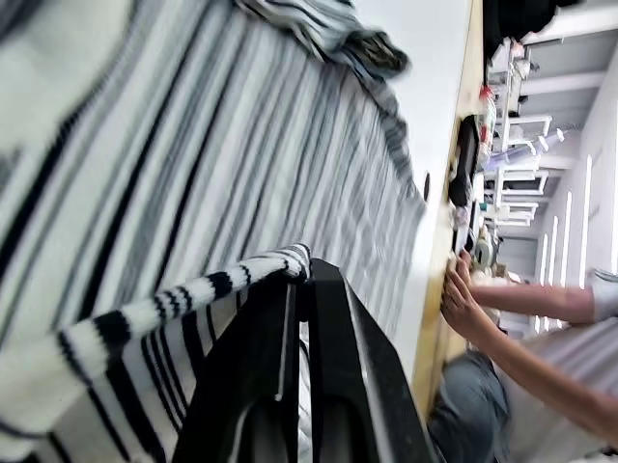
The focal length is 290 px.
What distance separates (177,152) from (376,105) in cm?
19.2

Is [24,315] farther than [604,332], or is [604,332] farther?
[604,332]

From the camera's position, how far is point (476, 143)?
0.702 metres

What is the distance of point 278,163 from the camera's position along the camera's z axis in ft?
0.515

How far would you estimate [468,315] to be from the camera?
2.399 feet

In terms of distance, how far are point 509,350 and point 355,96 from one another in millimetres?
746

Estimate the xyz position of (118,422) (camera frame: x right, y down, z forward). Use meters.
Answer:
(-0.058, 0.053, 0.090)

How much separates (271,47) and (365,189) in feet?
0.427

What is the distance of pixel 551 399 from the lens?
671 mm

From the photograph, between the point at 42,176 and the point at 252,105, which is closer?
the point at 42,176

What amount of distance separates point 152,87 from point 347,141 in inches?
5.63

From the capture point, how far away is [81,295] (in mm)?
81

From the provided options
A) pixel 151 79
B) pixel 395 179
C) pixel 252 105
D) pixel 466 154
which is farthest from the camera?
pixel 466 154

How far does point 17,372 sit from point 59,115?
0.215ft

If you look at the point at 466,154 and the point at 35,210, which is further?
the point at 466,154

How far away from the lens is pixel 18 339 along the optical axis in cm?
7.1

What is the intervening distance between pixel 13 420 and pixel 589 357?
108.3 cm

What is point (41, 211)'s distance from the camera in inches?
2.88

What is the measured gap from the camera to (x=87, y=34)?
86 millimetres

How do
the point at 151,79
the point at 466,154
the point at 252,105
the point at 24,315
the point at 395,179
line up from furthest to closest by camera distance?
the point at 466,154 > the point at 395,179 > the point at 252,105 > the point at 151,79 > the point at 24,315

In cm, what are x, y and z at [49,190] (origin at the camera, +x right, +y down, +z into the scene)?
(-6.5, -1.5, 7.4)

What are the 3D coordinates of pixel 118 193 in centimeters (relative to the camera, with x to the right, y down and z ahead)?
(-5.6, -1.6, 8.7)

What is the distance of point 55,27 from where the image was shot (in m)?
0.074
